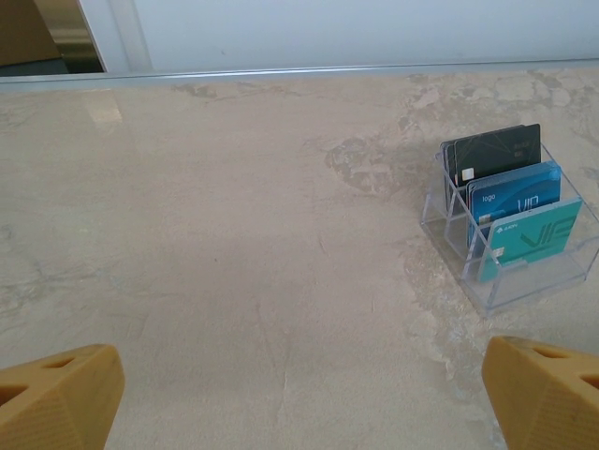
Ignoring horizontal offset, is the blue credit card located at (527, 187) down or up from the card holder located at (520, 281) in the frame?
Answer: up
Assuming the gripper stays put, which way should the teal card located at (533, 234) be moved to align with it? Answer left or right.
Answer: left
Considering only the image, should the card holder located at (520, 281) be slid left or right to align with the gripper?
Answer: left
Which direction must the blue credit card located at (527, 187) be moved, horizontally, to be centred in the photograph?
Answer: left
